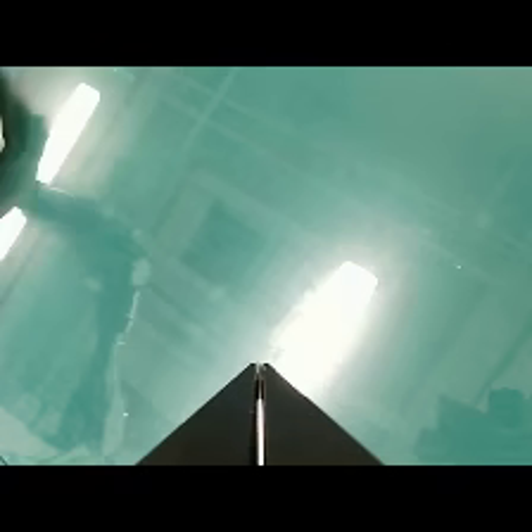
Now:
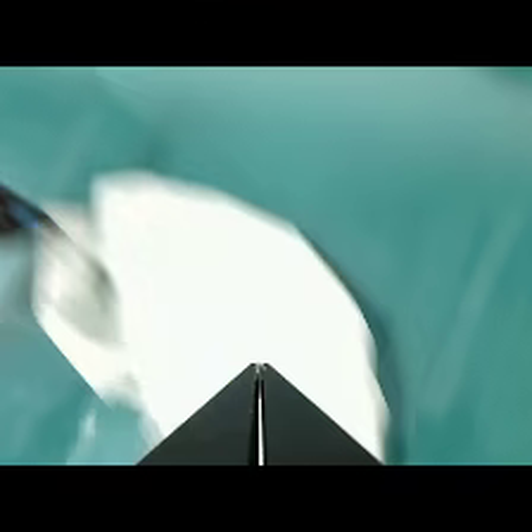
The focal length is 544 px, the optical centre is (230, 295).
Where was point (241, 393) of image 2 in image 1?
on the gripper
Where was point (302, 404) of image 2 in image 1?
on the gripper
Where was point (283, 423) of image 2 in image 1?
on the gripper
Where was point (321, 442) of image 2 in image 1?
on the gripper
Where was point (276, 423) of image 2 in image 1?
on the gripper
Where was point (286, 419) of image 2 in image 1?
on the gripper
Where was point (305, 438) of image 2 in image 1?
on the gripper
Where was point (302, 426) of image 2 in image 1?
on the gripper
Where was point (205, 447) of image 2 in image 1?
on the gripper
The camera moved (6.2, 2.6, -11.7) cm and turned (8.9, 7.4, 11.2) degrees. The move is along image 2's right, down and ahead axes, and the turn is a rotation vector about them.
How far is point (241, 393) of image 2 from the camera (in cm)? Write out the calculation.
Match in image 1: it moves with the camera, so can't triangulate
Depth ≈ 14.1 cm
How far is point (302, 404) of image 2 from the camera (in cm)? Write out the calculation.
Match in image 1: it moves with the camera, so can't triangulate
Depth ≈ 13.3 cm
